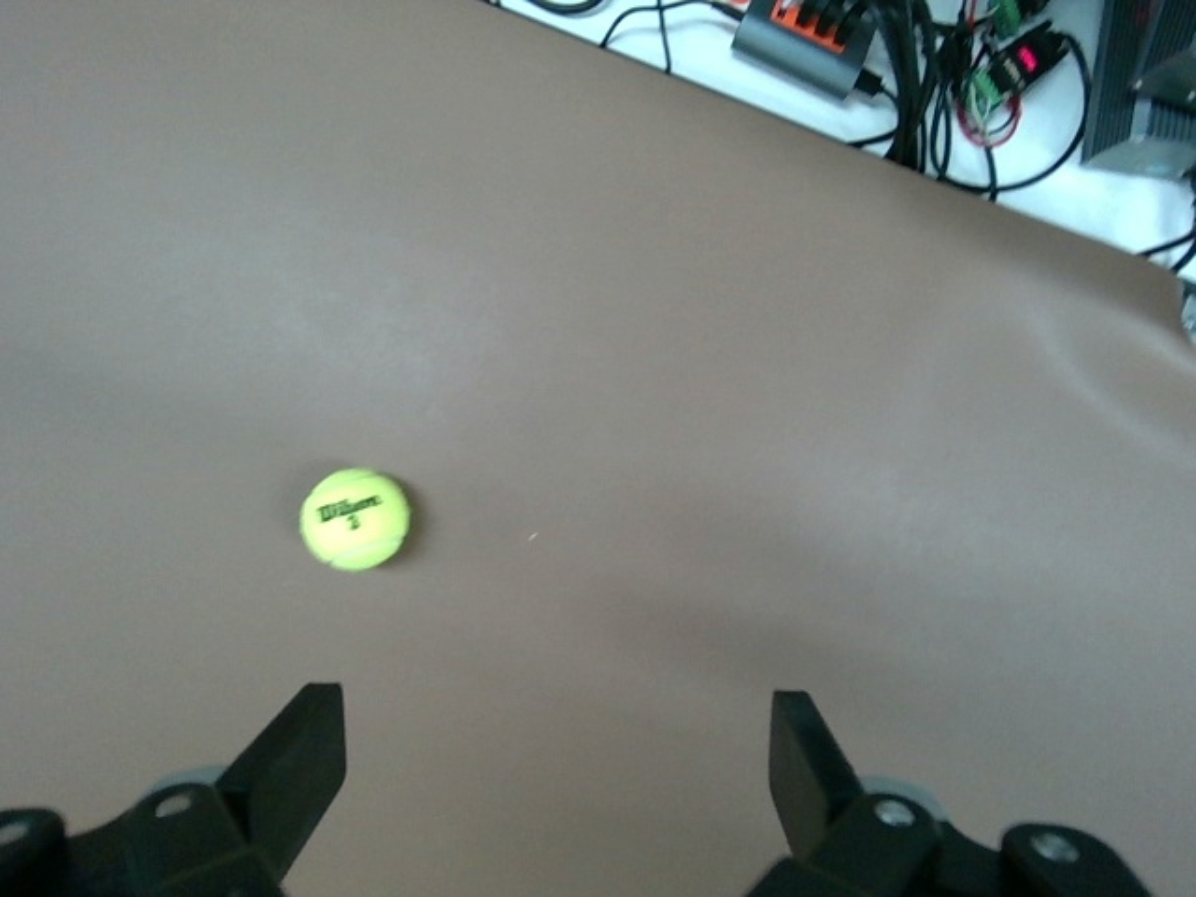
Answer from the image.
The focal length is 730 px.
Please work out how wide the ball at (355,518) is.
Maybe 2.8 inches.
